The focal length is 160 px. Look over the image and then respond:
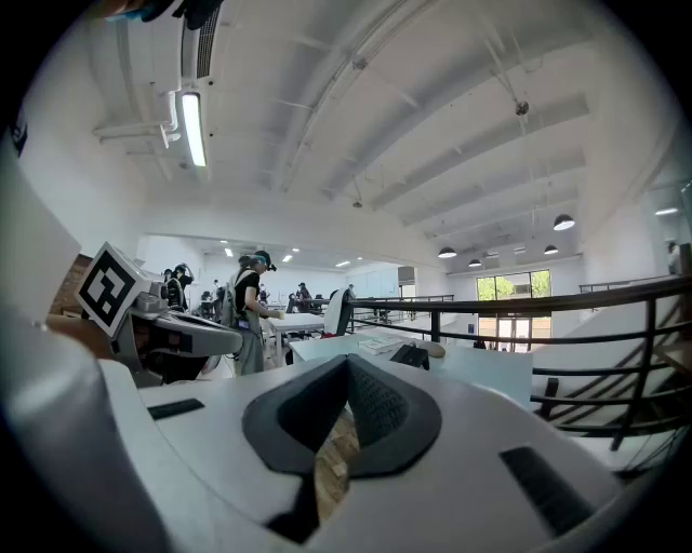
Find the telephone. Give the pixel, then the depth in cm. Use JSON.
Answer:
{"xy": [411, 353], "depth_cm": 60.8}

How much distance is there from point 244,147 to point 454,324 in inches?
339.75

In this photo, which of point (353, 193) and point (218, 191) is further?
point (353, 193)

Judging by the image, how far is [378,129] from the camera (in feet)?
7.073

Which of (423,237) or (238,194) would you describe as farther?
(423,237)

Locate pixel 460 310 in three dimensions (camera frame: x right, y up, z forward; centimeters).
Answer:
(75.7, -24.1, 96.6)

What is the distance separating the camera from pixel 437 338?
107.9 centimetres

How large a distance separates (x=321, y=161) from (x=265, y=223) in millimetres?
1764

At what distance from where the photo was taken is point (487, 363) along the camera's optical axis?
557 mm

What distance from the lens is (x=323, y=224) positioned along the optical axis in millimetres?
3942

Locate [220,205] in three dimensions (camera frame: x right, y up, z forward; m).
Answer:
(-2.761, 1.497, 2.834)

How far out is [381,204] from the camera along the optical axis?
4.320 m

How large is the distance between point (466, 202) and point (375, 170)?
2.666 metres

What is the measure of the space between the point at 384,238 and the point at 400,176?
186.7cm

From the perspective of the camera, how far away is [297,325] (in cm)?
180.1

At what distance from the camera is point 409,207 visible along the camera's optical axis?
14.812 feet

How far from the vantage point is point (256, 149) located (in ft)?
7.345
